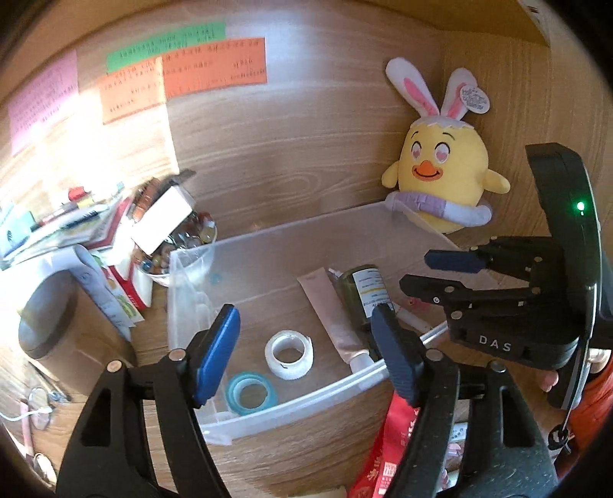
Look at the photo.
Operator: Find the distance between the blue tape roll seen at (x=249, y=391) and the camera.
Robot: about 17.2 cm
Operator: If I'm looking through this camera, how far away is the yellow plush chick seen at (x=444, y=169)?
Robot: about 26.1 cm
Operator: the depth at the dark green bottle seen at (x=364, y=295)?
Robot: about 19.6 cm
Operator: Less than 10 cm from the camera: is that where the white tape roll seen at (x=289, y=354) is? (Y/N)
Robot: N
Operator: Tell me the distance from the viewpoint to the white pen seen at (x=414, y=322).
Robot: about 20.7 cm
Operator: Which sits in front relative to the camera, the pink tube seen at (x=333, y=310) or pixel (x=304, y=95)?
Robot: the pink tube seen at (x=333, y=310)
